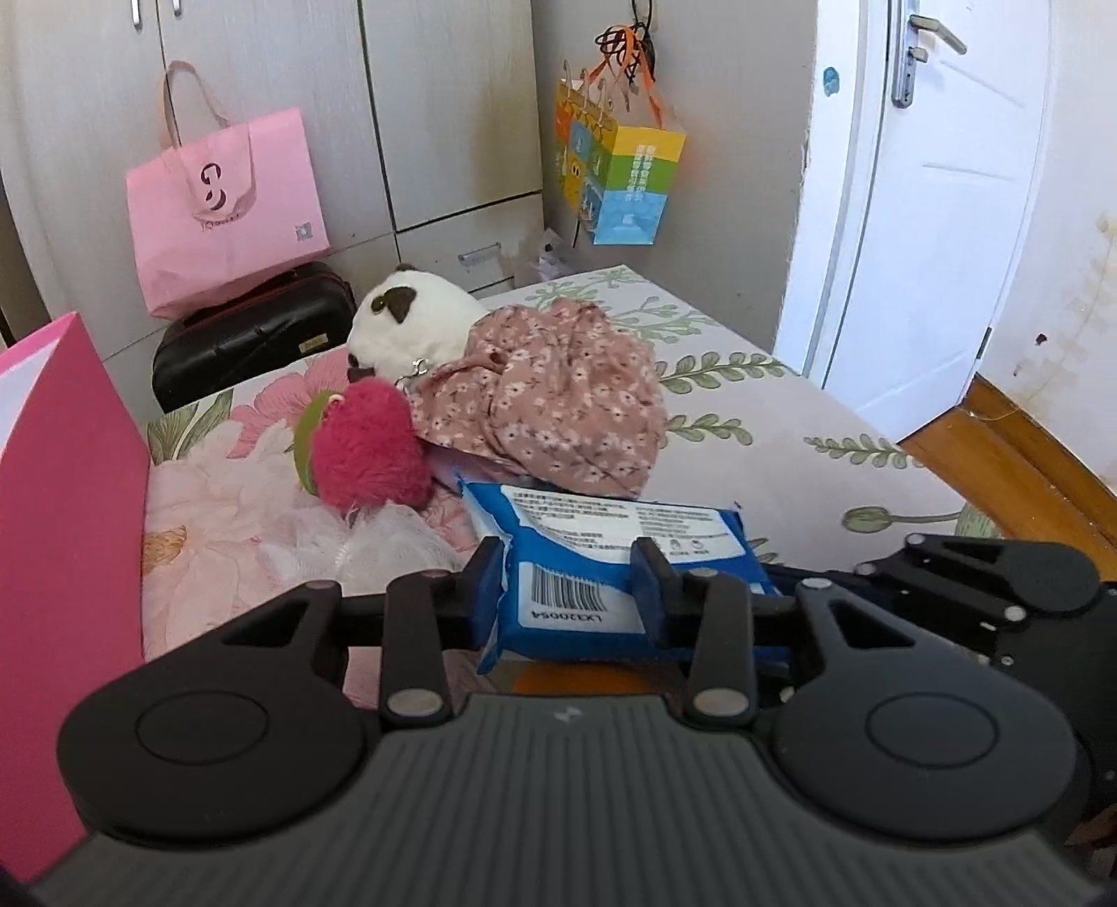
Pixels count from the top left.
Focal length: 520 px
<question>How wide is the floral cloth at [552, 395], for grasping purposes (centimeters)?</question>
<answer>About 8.5cm across.</answer>
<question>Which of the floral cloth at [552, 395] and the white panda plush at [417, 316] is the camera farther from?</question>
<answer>Probably the white panda plush.</answer>
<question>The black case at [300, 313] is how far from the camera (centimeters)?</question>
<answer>Approximately 69.2cm.</answer>
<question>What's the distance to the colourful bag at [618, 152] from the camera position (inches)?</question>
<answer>I'd say 24.9in.</answer>
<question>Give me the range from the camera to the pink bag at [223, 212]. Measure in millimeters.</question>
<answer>Roughly 609mm from the viewpoint.</answer>
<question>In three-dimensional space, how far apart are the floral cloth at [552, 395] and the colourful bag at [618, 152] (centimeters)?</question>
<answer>It comes to 58.3cm.</answer>
